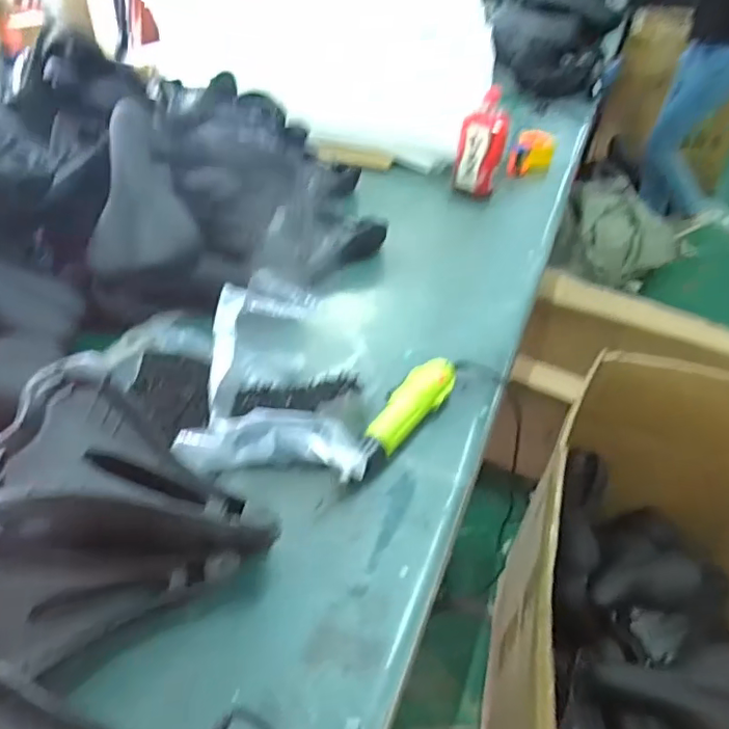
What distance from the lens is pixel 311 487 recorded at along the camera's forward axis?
66.4cm

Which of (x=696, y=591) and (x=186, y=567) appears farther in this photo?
(x=696, y=591)

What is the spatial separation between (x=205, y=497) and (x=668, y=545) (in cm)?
99.6

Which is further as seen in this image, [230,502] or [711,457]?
[711,457]

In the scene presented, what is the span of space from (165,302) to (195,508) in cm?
43.8

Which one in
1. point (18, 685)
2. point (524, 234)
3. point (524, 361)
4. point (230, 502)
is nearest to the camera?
point (18, 685)

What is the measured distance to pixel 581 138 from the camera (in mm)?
1671

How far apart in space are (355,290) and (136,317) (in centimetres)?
38.4

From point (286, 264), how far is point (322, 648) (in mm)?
633

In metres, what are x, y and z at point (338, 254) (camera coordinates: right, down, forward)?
(-0.046, -0.188, 0.998)

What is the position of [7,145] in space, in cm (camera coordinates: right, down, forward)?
(-47.7, -29.2, 77.6)

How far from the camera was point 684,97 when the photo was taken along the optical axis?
91.66 inches

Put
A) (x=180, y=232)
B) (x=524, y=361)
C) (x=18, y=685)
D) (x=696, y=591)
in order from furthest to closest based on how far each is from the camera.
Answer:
1. (x=524, y=361)
2. (x=696, y=591)
3. (x=180, y=232)
4. (x=18, y=685)

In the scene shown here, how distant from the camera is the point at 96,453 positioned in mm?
521

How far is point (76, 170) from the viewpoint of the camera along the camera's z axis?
2.845 feet

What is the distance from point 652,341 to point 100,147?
1.357 metres

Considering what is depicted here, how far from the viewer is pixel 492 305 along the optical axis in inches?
37.79

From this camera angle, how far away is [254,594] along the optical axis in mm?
563

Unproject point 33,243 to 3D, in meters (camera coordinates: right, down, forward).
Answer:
(-0.507, -0.185, 0.889)

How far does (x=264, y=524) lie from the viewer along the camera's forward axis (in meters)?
0.531

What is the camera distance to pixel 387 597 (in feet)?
1.896

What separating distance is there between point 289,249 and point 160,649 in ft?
2.191
